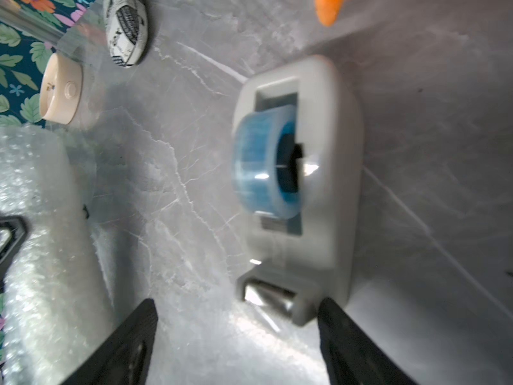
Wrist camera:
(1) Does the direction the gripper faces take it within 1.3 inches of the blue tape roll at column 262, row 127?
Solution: no
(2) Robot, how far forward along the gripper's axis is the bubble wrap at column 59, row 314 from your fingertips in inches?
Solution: Approximately 2.1 inches.
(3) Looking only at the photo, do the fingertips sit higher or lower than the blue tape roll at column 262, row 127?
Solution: In the photo, the fingertips appear lower than the blue tape roll at column 262, row 127.
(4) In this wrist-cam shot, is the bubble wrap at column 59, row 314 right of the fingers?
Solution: no
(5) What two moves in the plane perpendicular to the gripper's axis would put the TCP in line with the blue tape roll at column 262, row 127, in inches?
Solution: Move 0.5 inches right and 2.7 inches up.
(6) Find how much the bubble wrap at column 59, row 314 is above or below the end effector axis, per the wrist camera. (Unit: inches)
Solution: Should be 3.2 inches down.
